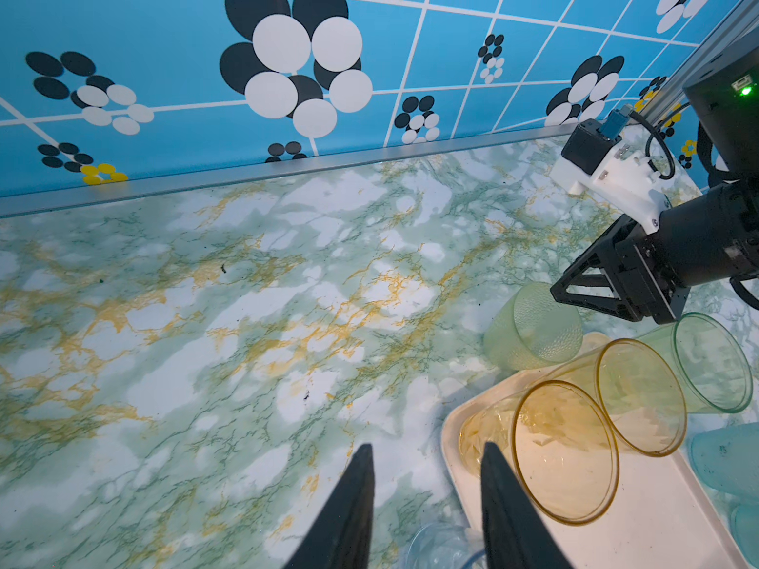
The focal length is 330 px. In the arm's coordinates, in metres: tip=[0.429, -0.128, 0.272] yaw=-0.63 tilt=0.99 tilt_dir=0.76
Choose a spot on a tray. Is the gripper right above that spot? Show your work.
Tray: at (657, 539)
Spot straight below the gripper: (350, 465)
Gap right in the picture ≈ 0.339 m
Gap up in the picture ≈ -0.069 m
Picture right, in the arm's axes = (cos(yaw), sin(yaw)) = (cos(-0.63), sin(-0.63)) = (0.808, -0.589)
Picture up, in the arm's axes = (-sin(yaw), cos(yaw)) = (0.589, 0.808)
Move = gap right × picture right + gap up × picture up = 0.339 × (0.808, -0.589) + (-0.069) × (0.589, 0.808) = (0.233, -0.255) m
New position = tip + move = (0.429, -0.128) + (0.233, -0.255) = (0.662, -0.383) m
Length of the move = √(0.233² + (-0.255)²) = 0.345 m
Lined up (within 0.02 m)? 0.345 ≥ 0.02, so no
